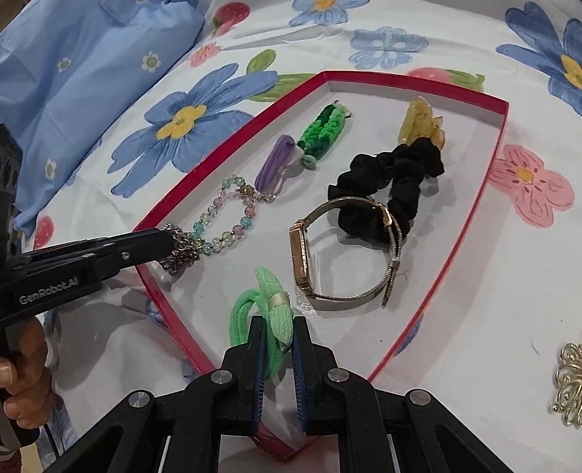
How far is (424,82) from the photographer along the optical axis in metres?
0.21

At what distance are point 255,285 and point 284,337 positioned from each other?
2.45 inches

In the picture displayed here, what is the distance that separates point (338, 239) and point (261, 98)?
226 mm

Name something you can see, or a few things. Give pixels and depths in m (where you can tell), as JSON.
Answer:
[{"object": "green hair tie", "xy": [265, 313]}, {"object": "gold watch", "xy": [340, 256], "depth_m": 0.159}]

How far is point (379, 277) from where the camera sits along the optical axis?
0.461 feet

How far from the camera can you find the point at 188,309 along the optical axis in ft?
0.57

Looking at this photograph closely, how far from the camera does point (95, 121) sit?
42.1 centimetres

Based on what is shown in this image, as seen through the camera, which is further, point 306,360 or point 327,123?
point 327,123

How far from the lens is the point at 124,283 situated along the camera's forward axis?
185 millimetres

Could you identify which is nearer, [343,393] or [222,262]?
[343,393]

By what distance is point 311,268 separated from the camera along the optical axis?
16.1 cm

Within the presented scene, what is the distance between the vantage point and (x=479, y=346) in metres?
0.10

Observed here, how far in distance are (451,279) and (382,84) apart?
21.7cm

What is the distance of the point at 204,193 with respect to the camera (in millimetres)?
236

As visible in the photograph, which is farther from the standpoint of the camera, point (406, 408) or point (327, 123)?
point (327, 123)

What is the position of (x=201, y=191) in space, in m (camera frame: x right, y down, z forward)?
(-0.081, -0.042, 0.237)

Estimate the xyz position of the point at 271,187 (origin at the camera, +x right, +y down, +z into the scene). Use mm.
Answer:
(-15, -38, 208)

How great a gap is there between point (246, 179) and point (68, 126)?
490 mm
